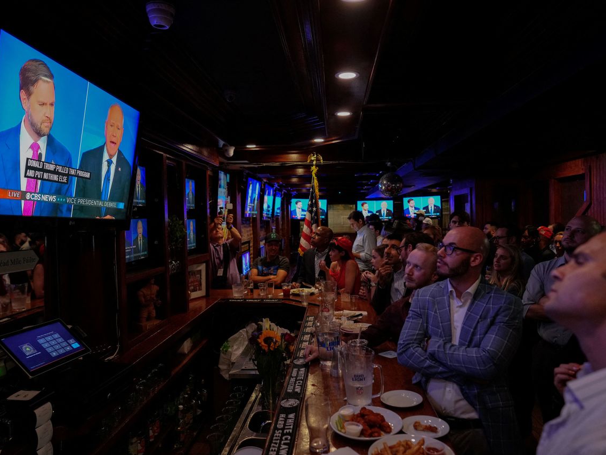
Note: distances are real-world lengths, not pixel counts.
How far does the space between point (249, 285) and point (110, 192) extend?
2.71m

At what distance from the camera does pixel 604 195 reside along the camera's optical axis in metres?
6.24

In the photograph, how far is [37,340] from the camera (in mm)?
2043

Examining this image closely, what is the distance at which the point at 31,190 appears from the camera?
1.84 meters

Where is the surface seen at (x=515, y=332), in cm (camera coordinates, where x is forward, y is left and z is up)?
(211, -108, -54)

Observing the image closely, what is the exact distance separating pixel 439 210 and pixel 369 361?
12.0m

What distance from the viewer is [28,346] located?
6.44 feet

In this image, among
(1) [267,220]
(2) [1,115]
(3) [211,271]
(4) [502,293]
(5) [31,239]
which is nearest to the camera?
(2) [1,115]

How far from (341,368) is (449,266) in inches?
31.7

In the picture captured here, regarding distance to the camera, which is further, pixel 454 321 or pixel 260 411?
pixel 260 411

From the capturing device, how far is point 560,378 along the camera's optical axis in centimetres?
189

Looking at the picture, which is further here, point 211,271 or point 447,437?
point 211,271

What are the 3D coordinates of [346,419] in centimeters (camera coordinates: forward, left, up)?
(178, -19, -83)

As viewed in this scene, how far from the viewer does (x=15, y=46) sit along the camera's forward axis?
5.36ft

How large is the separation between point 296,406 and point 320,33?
2.37 metres

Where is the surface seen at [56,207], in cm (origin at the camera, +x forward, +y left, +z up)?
(204, 124, 10)

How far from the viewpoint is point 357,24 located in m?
2.82

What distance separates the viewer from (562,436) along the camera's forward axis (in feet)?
3.02

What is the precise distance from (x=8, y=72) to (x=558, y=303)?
2083 millimetres

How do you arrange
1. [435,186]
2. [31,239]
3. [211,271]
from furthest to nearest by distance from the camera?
[435,186] > [211,271] > [31,239]

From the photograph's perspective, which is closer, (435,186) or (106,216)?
(106,216)

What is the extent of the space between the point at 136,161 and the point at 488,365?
2.51 meters

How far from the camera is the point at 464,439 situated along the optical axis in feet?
6.57
